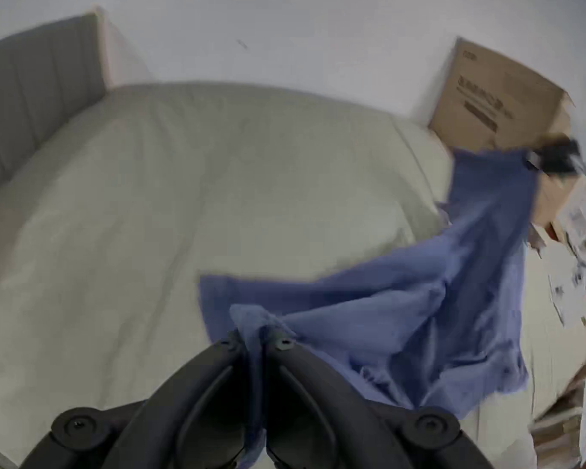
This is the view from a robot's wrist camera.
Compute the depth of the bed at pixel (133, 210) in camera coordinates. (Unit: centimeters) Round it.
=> 33 centimeters
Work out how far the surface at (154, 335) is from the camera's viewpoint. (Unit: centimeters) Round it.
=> 22 centimeters
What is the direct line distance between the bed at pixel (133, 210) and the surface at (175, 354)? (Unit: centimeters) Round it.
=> 24 centimeters
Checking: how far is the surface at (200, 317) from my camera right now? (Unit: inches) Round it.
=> 10 inches
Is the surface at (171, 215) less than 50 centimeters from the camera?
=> yep
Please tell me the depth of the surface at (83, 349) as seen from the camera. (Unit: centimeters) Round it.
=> 18 centimeters
